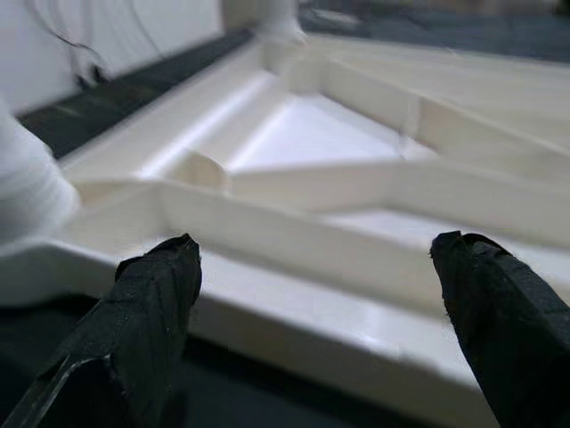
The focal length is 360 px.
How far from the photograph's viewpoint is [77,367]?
0.06 meters

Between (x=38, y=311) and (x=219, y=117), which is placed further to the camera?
(x=219, y=117)

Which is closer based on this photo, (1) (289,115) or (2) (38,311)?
(2) (38,311)

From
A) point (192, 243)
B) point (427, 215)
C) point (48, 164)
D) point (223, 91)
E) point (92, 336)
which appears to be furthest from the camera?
point (223, 91)

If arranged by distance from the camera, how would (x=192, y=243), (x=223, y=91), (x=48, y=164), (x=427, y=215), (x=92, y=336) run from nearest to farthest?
(x=92, y=336) → (x=192, y=243) → (x=48, y=164) → (x=427, y=215) → (x=223, y=91)

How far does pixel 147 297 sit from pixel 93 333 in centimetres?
1.2

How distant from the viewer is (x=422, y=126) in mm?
263

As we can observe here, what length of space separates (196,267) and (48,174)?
8.7 cm

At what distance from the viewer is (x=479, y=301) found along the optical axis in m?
0.08

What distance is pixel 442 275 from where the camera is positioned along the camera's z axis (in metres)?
0.10

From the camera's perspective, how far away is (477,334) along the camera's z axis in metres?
0.08

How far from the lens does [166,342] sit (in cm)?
7.7

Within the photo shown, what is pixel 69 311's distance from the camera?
14.5 centimetres

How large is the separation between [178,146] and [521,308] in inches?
8.39

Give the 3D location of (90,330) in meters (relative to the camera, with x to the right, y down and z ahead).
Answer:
(-0.034, 0.021, 0.062)

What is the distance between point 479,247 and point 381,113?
0.732ft

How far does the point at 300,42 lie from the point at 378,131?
15.7 centimetres

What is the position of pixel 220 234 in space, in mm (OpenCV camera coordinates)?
(-31, 12, 171)

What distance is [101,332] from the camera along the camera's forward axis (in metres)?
0.06

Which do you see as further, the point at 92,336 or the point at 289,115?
the point at 289,115

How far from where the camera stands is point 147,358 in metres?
0.07

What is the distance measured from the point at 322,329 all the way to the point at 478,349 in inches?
1.84

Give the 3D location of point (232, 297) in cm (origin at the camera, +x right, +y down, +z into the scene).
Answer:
(-1.8, 2.9, 11.9)
